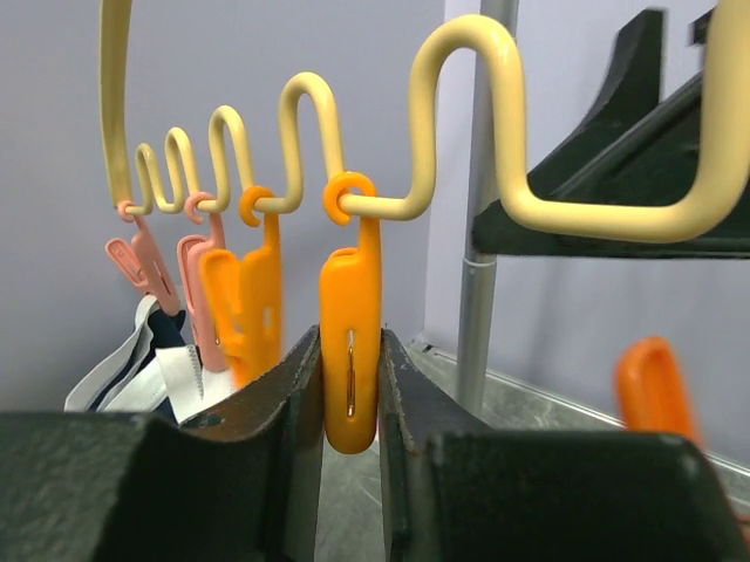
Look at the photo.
(1) Suppose I mirror this picture across its vertical axis. Would the pink clip at <138, 260> then appear on the left or right?
[A] right
[B] left
Solution: A
(2) To line up the gripper with the pink clip at <138, 260>, which way, right or left, should the pink clip at <138, 260> be moved in the camera's view?
[A] right
[B] left
Solution: A
